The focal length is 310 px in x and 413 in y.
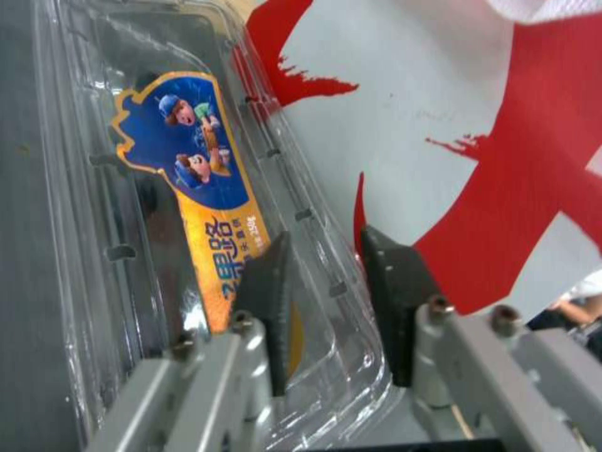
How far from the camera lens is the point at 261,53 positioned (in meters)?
0.286

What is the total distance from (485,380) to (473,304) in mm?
154

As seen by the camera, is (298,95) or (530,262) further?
(298,95)

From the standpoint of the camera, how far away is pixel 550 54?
0.161 m

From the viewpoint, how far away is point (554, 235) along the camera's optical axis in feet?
0.571

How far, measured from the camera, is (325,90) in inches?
9.60

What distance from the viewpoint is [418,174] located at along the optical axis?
0.208 meters

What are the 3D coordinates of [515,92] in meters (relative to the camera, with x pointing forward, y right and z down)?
(0.172, 0.121, -0.058)

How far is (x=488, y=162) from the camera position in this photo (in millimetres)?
185

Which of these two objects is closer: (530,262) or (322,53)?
(530,262)

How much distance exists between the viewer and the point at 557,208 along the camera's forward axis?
171 millimetres

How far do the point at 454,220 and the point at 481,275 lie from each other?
0.031m

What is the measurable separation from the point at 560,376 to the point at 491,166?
5.47 inches

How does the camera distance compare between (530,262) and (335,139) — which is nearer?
(530,262)

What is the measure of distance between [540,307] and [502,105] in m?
0.093

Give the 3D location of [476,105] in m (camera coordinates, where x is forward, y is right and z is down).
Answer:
(0.183, 0.106, -0.056)

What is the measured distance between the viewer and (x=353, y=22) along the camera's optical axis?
0.224 m

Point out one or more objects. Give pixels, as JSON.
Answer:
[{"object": "lid", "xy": [188, 164]}]
